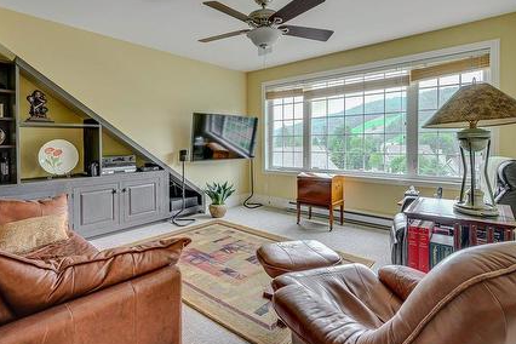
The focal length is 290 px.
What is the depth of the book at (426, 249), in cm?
197.6
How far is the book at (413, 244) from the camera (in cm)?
200.8
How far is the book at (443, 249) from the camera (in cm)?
197.8
